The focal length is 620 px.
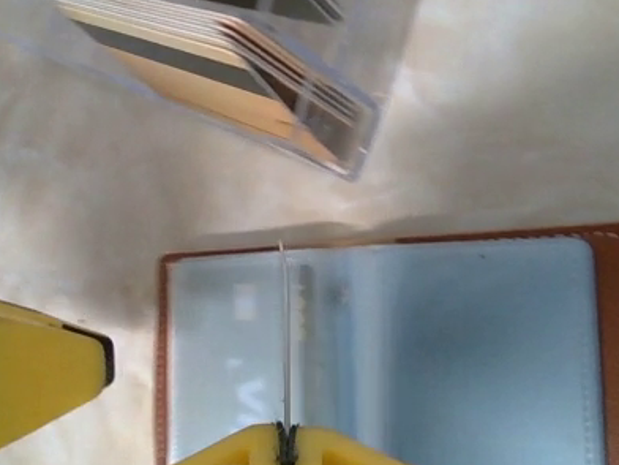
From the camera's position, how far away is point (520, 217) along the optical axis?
148mm

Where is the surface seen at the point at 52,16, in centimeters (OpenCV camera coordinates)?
(-12.3, -10.3, 29.1)

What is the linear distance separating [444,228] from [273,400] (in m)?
0.068

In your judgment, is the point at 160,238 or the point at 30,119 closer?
the point at 160,238

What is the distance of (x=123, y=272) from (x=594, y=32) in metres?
0.184

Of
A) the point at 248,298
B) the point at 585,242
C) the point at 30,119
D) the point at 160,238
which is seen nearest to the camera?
the point at 585,242

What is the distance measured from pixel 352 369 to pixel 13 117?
0.794 ft

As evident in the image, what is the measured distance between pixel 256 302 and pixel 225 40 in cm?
8.0

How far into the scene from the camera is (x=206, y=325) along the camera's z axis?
196 mm

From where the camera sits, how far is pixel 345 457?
80 mm

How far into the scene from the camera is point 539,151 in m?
0.146

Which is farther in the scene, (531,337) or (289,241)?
(289,241)

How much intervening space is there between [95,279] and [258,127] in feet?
0.387

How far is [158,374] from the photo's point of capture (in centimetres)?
21.9

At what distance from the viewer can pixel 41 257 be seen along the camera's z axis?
0.288 meters

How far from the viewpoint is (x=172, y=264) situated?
0.700ft

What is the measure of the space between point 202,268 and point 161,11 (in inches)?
3.28

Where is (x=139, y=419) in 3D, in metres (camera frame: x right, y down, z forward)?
(-0.065, 0.072, 0.236)

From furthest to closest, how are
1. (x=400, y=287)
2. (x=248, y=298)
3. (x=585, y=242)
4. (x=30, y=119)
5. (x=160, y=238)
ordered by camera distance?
(x=30, y=119)
(x=160, y=238)
(x=248, y=298)
(x=400, y=287)
(x=585, y=242)

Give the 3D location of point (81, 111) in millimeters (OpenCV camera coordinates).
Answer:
(-101, -54, 271)

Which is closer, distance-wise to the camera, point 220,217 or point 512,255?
point 512,255

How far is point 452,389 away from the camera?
0.144 metres

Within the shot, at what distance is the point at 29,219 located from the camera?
0.297m
